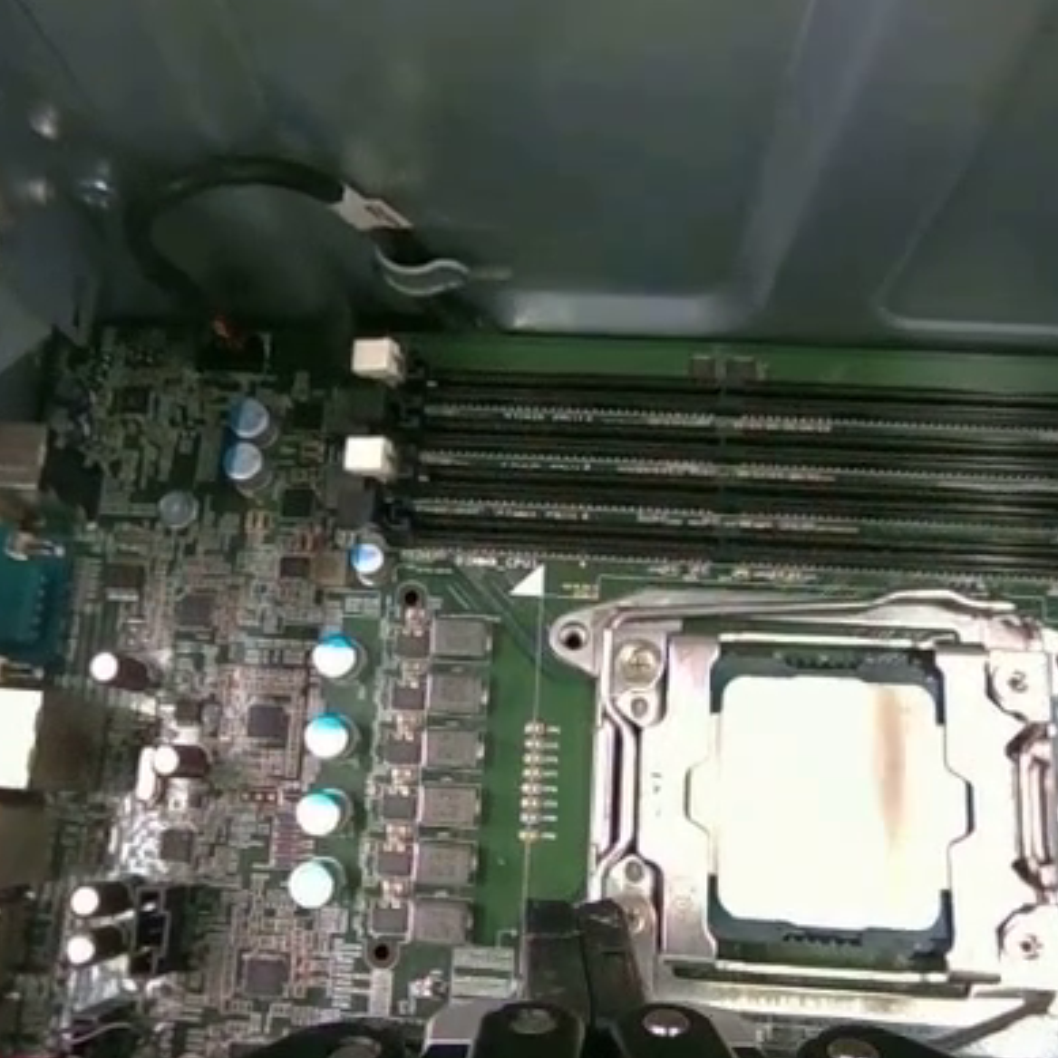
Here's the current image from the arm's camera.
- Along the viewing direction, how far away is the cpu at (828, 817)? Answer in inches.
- 7.5 inches.
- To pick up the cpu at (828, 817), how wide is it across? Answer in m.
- 0.049 metres.
